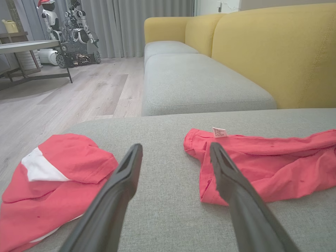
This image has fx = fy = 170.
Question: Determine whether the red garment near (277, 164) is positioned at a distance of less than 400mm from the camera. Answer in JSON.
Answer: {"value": true}

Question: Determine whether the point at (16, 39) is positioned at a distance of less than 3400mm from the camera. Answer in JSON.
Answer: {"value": true}

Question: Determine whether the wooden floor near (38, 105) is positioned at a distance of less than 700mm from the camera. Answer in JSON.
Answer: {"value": false}

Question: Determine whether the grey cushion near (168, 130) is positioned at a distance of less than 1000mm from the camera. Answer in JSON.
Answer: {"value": true}

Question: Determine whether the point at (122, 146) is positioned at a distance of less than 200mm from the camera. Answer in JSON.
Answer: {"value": false}

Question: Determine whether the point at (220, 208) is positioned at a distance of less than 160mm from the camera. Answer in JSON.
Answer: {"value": false}

